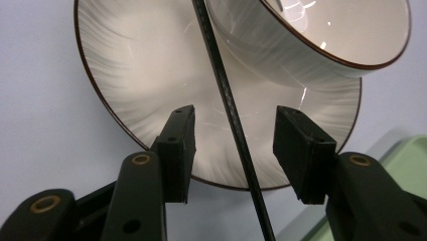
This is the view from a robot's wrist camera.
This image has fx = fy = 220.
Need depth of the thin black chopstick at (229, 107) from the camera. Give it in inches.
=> 3.7 inches
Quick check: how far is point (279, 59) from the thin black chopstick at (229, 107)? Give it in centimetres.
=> 3.1 centimetres
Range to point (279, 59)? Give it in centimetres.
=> 9.7 centimetres
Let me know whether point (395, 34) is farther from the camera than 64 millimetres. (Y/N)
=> Y
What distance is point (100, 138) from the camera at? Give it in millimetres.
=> 118 millimetres
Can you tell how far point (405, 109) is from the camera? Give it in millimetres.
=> 218 millimetres
